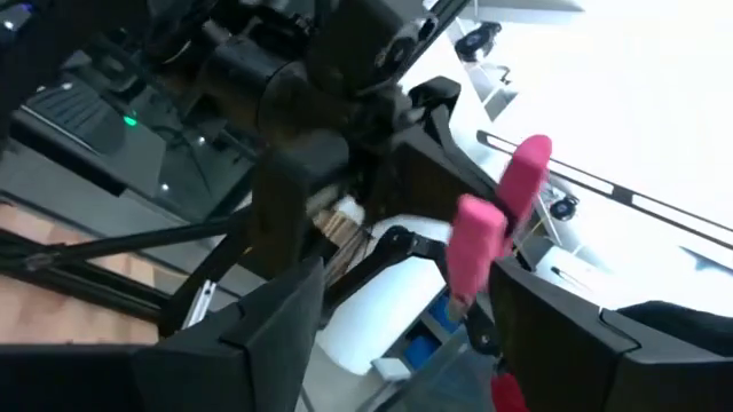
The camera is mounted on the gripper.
**The spot at x=459, y=31 is how far from the camera, in metres?**
The depth is 2.93 meters.

**I want to know how far the spot at x=583, y=226 is from the camera. [metres]**
It's 3.71 meters away.

**Say the depth of the spot at x=580, y=104. [metres]**
Maybe 2.62 meters.

**farther from camera: the spot at x=559, y=298 than the spot at x=369, y=24?**
no

**For the log: distance between the spot at x=580, y=104 and the spot at x=369, y=24, in metres?**
Approximately 2.93 meters.

**Quick one: depth of the spot at x=195, y=200, in metres?**
It's roughly 3.47 meters from the lens.

